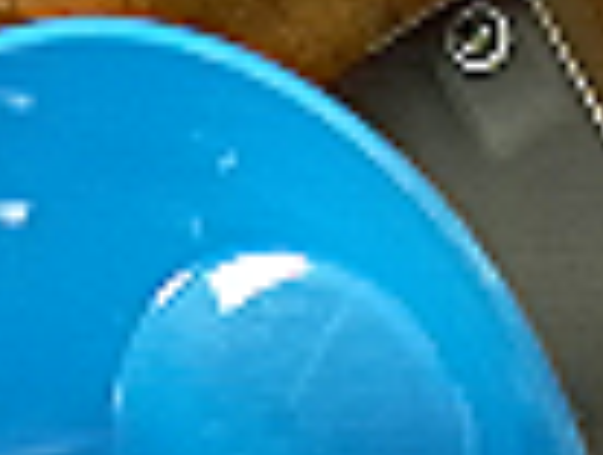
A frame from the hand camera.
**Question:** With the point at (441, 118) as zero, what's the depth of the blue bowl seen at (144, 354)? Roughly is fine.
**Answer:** -444 mm

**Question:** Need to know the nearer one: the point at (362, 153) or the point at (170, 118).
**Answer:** the point at (362, 153)

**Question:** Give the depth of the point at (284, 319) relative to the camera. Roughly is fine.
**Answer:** 195 mm

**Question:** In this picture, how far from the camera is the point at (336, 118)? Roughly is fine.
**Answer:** 125 mm

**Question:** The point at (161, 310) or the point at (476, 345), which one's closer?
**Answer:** the point at (476, 345)

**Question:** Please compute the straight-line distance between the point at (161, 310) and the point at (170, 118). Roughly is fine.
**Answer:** 67 mm

